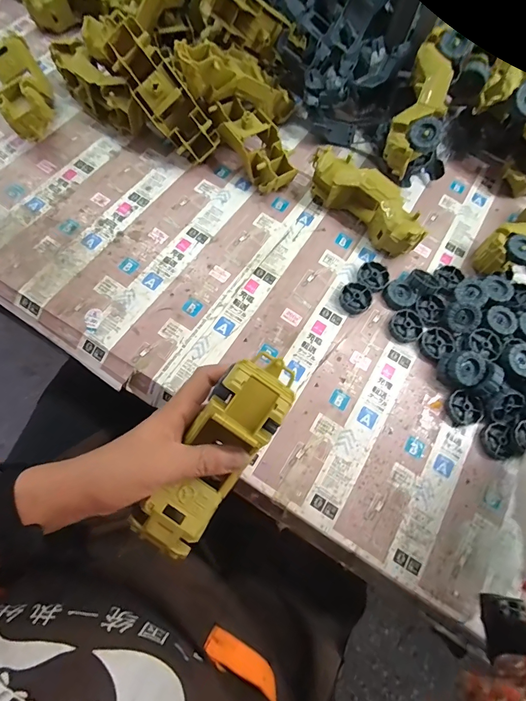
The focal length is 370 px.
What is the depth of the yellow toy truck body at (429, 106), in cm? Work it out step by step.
Edges: (443, 54), (396, 180)
Real size ≈ 17.3 cm
Apparent size = √((443 − 396)² + (180 − 54)²) = 134 px
Distance from the camera = focal length × real size / apparent size = 370 × 17.3 / 134 = 47.8 cm
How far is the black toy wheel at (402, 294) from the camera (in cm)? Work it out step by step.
Edges: (387, 285), (410, 308)
Real size ≈ 4.0 cm
Apparent size = √((410 − 387)² + (308 − 285)²) = 33 px
Distance from the camera = focal length × real size / apparent size = 370 × 4.0 / 33 = 44.8 cm
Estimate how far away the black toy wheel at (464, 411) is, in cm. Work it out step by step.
Edges: (444, 408), (483, 408)
Real size ≈ 4.5 cm
Apparent size = 483 − 444 = 39 px
Distance from the camera = focal length × real size / apparent size = 370 × 4.5 / 39 = 42.7 cm
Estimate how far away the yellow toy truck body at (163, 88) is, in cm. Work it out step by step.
Edges: (115, 27), (206, 159)
Real size ≈ 20.2 cm
Apparent size = √((206 − 115)² + (159 − 27)²) = 160 px
Distance from the camera = focal length × real size / apparent size = 370 × 20.2 / 160 = 46.7 cm
